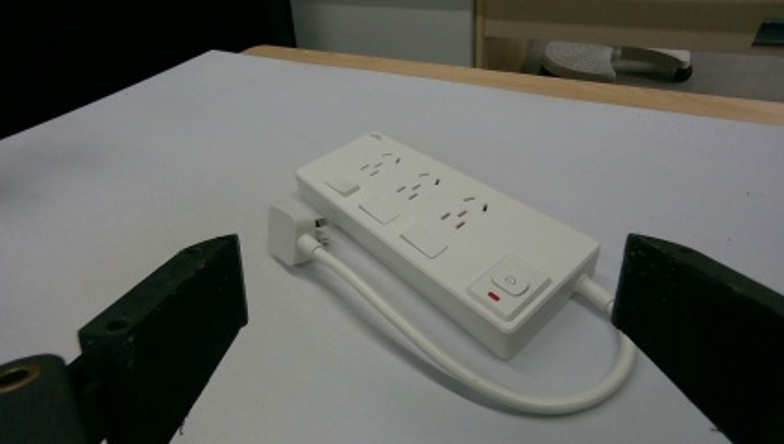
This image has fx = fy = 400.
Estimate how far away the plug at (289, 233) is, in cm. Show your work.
Real size ≈ 4.1 cm
Opposite edges: (277, 258), (304, 205)
Size in pixels = √((304 − 277)² + (258 − 205)²) = 59 px
Depth = focal length × real size / size in pixels = 400 × 4.1 / 59 = 27.8 cm
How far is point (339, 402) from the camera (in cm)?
20.1
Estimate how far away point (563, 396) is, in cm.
19.2
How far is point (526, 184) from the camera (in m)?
0.317
